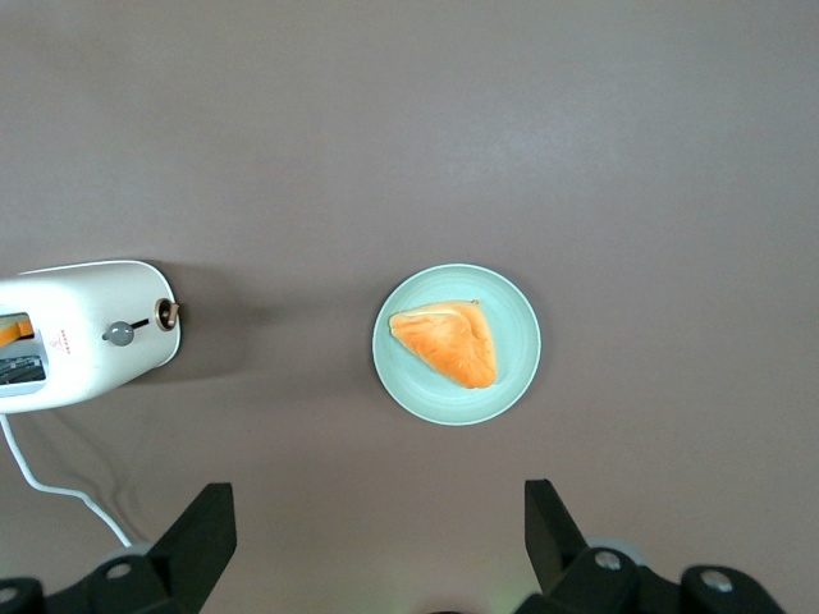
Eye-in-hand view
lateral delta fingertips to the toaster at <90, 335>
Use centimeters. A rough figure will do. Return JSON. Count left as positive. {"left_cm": 30}
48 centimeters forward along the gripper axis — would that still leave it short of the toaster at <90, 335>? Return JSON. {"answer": false}
